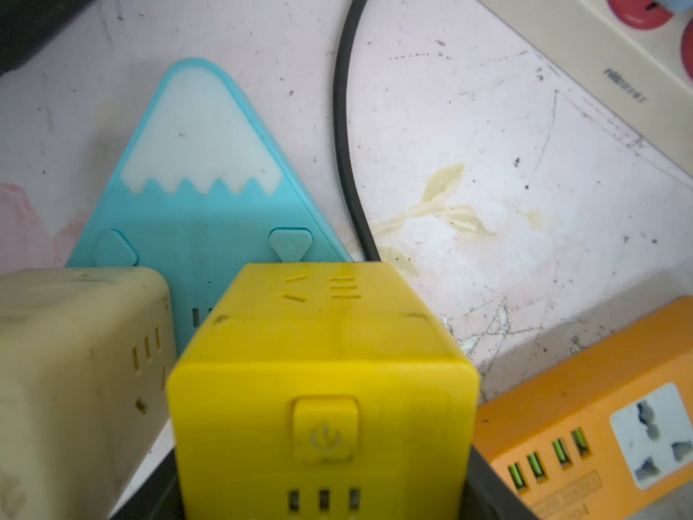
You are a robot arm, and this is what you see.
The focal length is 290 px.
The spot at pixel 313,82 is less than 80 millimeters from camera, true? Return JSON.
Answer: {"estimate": false}
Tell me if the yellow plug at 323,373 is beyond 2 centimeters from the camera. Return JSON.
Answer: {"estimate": true}
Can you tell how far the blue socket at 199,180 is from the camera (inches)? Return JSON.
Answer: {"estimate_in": 4.3}
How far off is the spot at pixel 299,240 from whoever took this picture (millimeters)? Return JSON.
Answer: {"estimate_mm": 115}
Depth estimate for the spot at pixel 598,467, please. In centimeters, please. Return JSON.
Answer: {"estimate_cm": 13.9}
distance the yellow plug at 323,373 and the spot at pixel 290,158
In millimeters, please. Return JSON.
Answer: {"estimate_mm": 124}
